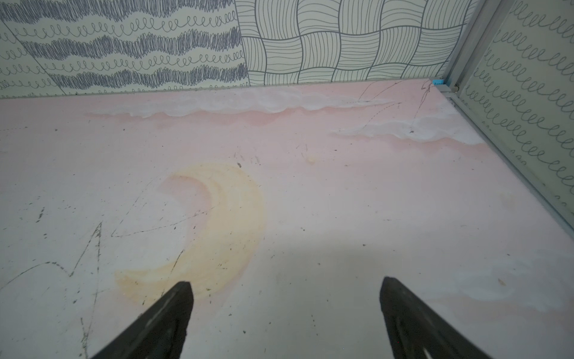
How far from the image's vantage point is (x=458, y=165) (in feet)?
0.78

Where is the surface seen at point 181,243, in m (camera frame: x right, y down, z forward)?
(-0.102, 0.058, 0.193)

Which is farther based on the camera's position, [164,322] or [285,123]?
[285,123]

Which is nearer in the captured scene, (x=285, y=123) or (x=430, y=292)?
(x=430, y=292)

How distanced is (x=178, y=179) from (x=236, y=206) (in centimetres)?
8.8

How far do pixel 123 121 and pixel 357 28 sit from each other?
424 mm

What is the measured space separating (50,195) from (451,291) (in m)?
0.42

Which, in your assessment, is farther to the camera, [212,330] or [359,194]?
[359,194]

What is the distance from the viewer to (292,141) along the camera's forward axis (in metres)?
0.28

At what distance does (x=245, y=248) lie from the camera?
7.42 inches

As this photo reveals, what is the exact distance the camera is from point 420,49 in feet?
1.21

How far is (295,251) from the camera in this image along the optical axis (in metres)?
0.18

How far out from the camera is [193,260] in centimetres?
18.3

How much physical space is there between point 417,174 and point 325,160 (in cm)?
10.4

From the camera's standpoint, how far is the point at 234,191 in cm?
22.9

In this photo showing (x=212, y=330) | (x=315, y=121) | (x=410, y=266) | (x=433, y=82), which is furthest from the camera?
(x=433, y=82)

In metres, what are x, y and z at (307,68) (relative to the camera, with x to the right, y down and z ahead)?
(0.039, -0.203, 0.392)

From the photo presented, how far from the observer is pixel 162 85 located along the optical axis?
0.42 metres

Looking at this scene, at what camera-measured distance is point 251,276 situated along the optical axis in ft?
0.56

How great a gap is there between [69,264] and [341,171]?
11.26 inches

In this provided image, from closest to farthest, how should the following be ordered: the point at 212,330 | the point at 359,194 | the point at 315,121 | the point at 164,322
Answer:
the point at 164,322
the point at 212,330
the point at 359,194
the point at 315,121

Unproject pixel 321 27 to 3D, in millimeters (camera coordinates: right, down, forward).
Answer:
(59, -244, 344)

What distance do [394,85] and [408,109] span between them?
0.07 m
